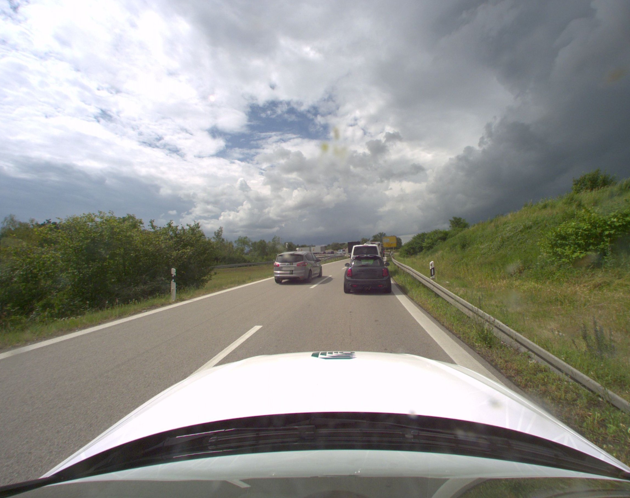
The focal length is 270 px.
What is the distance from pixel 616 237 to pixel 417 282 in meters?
7.36

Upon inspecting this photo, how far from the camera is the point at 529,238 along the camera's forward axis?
48.7 feet

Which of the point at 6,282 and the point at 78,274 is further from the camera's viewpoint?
the point at 78,274

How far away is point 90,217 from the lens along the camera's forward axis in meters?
12.7

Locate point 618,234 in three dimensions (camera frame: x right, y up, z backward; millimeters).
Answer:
(11016, 516, -9006)

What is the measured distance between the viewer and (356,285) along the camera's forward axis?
30.7ft

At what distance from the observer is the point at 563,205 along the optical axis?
19878 millimetres

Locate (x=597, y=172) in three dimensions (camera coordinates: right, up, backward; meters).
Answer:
(35.18, 9.42, -31.11)

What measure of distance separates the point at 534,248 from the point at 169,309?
16.4 meters

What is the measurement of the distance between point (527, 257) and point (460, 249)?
30.7ft

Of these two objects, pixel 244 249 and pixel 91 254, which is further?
pixel 244 249

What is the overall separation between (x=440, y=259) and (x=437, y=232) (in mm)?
25844

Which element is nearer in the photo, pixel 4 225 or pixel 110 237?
pixel 110 237

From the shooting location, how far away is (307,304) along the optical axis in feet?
26.0

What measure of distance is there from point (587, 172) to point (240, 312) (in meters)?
44.9

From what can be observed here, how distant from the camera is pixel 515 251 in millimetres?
14361

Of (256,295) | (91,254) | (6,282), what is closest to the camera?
(256,295)

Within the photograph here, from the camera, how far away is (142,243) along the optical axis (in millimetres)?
14823

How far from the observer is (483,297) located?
26.0 feet

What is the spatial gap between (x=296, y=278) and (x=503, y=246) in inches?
540

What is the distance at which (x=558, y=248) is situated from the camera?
1033 centimetres

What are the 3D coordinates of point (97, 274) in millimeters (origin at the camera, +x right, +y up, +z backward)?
(-10334, -1221, -13276)

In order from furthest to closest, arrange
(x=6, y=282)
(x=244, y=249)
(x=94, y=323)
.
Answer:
(x=244, y=249) → (x=6, y=282) → (x=94, y=323)
